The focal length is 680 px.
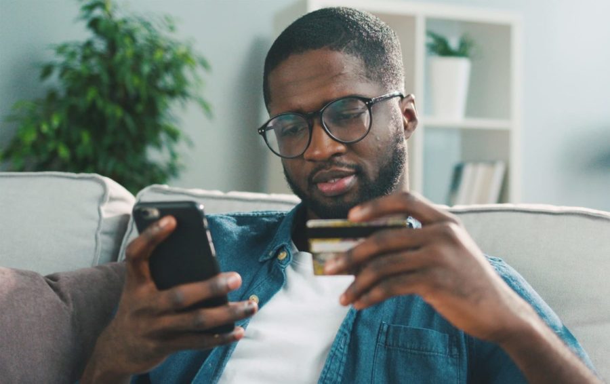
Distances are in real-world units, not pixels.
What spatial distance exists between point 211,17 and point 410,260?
243 cm

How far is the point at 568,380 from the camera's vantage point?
0.75m

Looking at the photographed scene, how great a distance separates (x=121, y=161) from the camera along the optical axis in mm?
2492

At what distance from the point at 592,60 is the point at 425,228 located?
3.21m

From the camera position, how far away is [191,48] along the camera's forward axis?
279 centimetres

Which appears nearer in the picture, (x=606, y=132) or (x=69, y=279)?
(x=69, y=279)

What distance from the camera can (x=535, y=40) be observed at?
133 inches

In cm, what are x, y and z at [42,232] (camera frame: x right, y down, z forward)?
(-55, 8, 142)

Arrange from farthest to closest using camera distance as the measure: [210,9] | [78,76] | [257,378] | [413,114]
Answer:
[210,9], [78,76], [413,114], [257,378]

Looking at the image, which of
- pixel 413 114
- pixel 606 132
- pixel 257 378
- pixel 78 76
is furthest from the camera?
pixel 606 132

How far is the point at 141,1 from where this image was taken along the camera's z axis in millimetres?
2791

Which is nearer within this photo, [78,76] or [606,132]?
[78,76]

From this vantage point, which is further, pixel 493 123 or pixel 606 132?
pixel 606 132

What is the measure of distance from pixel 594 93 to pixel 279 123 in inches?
108

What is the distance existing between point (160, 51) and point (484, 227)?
1.56 m

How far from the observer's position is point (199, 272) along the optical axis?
2.63 feet

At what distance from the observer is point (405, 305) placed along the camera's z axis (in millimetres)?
1076

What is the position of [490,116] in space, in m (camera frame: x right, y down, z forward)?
(0.84, -0.34, 3.05)

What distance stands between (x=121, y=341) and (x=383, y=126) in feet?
2.05

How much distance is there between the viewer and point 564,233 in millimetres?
1237

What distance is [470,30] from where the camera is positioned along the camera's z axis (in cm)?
306

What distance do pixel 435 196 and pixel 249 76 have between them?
106 centimetres

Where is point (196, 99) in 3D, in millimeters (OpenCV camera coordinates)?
(-422, -359, 2627)
